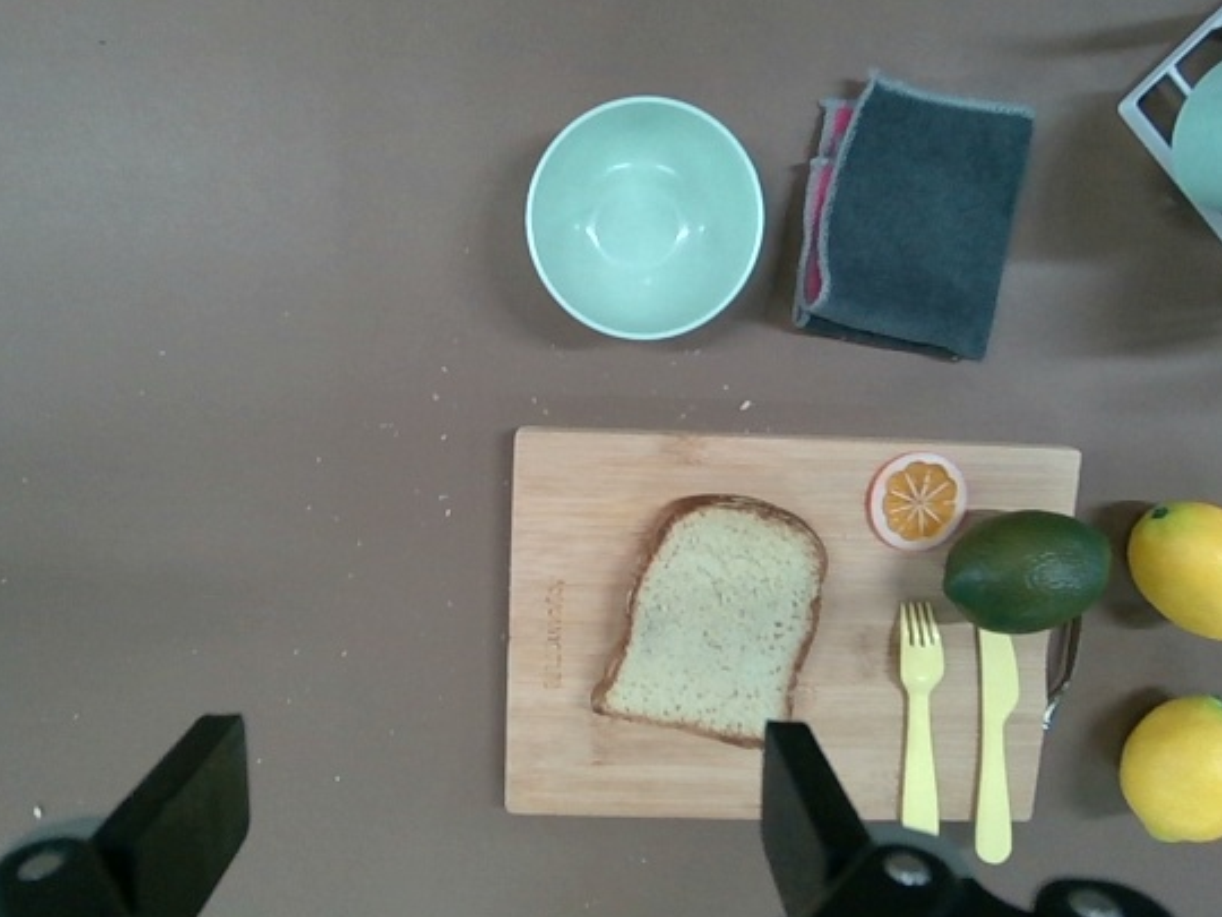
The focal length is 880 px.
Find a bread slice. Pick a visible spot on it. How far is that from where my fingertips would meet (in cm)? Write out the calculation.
Where the fingertips would meet: pixel (513, 741), depth: about 16.4 cm
Bread slice: pixel (725, 601), depth: about 50.2 cm
Ahead = object depth - fingertip depth = 50.2 - 16.4 = 33.8 cm
Right of the fingertips: about 9.9 cm
Down from the fingertips: about 4.2 cm
Total distance = sqrt(ahead^2 + right^2 + down^2) = sqrt(33.8^2 + 9.9^2 + 4.2^2) = 35.5 cm
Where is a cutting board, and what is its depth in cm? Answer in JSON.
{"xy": [594, 487], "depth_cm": 50.2}
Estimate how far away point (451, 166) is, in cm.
48.6
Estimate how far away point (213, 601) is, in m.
0.521
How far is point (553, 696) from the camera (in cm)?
52.2
